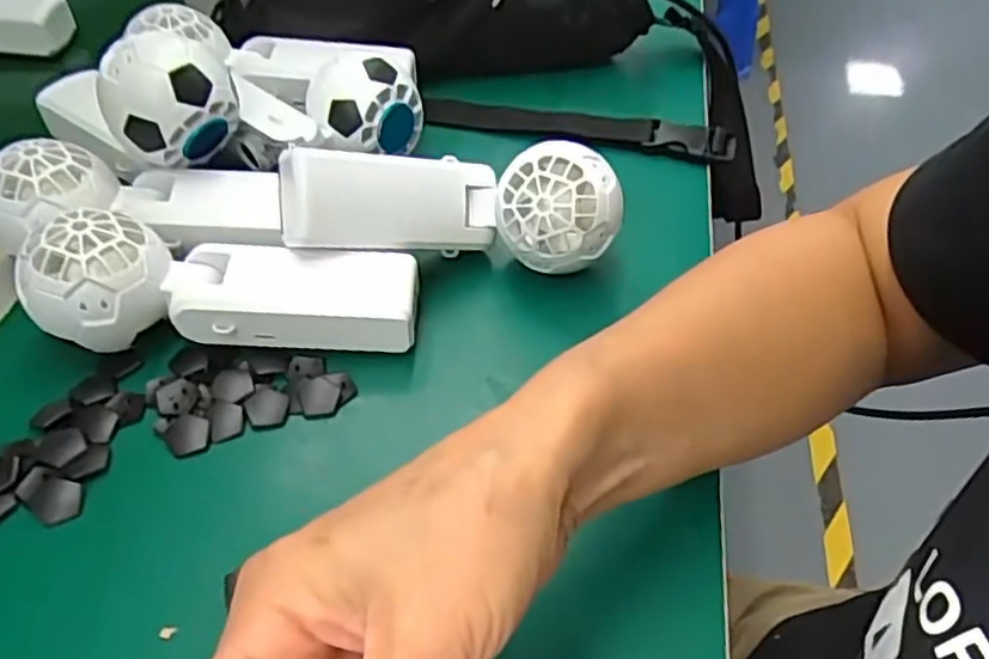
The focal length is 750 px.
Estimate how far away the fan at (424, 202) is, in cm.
37.1
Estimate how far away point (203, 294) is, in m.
0.319
